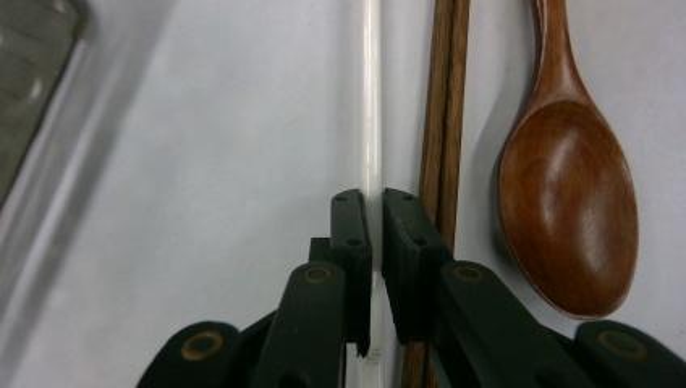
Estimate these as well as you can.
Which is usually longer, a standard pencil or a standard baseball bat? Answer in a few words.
A baseball bat

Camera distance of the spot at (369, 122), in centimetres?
11.6 centimeters, roughly.

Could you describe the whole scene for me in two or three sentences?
A black robotic gripper is closed around a thin white stick above a plain white surface. To the right lie a pair of brown wooden sticks and a glossy brown wooden spoon. Part of a grayish object shows in the upper left corner.

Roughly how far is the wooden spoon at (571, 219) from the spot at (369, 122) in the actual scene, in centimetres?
7.3 centimeters

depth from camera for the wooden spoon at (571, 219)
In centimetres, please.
Maybe 11.3 centimeters.

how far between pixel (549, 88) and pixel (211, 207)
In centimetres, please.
Close to 11.5 centimeters.

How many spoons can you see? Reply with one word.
One

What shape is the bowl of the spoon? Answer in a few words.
A rounded oval

